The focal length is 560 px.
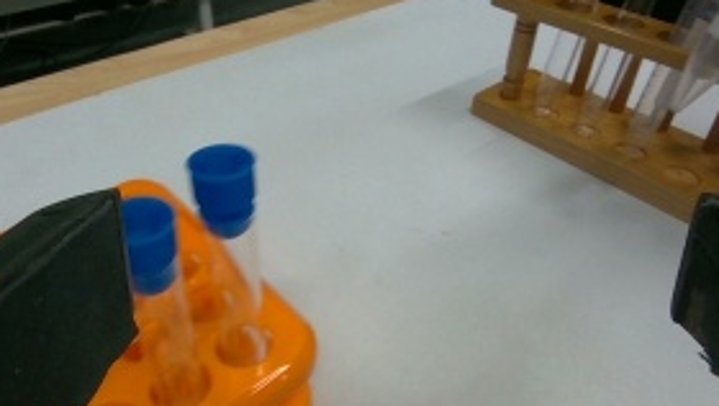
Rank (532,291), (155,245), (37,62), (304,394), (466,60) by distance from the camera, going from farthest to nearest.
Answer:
(37,62), (466,60), (532,291), (304,394), (155,245)

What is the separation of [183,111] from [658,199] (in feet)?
0.98

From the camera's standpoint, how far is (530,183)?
32.8 cm

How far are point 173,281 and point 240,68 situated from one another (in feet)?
1.08

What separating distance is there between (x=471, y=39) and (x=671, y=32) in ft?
0.70

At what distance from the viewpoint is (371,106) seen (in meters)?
0.39

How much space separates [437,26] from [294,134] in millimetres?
220

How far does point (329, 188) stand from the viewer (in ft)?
1.05

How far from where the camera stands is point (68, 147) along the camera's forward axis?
341 mm

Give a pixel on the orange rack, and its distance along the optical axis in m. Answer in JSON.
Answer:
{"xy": [227, 397], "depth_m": 0.163}

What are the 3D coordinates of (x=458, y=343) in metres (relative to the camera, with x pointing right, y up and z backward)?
(0.042, -0.060, -0.240)

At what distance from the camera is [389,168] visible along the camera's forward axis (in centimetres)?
33.5

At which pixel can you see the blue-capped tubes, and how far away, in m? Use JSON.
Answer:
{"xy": [222, 229], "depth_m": 0.139}

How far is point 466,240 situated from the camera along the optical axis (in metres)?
0.29

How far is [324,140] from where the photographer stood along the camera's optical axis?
1.173ft

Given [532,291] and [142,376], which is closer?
[142,376]

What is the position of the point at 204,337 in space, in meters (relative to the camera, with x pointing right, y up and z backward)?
(-0.050, -0.043, -0.179)

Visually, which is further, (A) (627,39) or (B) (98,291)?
(A) (627,39)

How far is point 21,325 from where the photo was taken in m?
0.06
